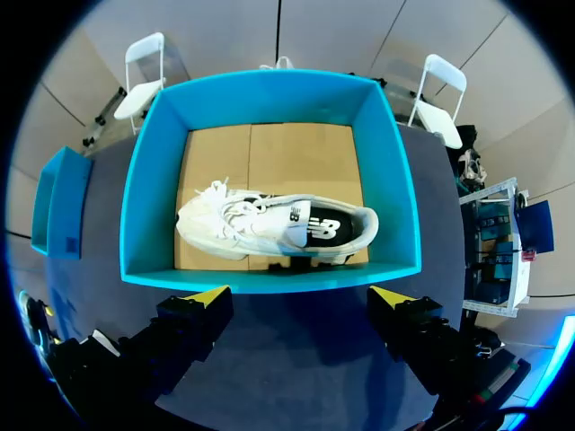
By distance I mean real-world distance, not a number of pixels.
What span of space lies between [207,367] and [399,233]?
42.4 centimetres

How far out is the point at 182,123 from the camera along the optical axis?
29.2 cm

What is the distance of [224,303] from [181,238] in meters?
0.26

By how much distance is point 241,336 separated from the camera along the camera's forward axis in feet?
0.92

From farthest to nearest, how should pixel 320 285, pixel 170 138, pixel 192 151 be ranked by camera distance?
1. pixel 192 151
2. pixel 170 138
3. pixel 320 285

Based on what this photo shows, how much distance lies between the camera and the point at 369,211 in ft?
0.69

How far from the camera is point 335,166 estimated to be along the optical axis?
0.34 meters

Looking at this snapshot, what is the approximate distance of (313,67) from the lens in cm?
120.2

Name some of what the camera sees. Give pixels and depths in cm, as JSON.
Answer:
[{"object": "white shoe", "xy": [279, 224], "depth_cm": 21.2}]

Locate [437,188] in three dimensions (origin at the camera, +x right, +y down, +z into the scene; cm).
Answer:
(34.0, -8.1, 37.7)

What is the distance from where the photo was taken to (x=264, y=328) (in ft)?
0.95

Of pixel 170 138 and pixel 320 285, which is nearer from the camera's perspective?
pixel 320 285

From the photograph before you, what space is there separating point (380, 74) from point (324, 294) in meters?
1.93

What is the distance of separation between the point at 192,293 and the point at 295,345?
0.678 feet

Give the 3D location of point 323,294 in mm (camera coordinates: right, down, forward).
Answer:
(41, 128, 309)

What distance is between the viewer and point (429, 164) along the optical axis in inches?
15.22

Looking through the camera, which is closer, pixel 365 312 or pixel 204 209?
pixel 204 209

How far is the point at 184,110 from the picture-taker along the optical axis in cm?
26.0
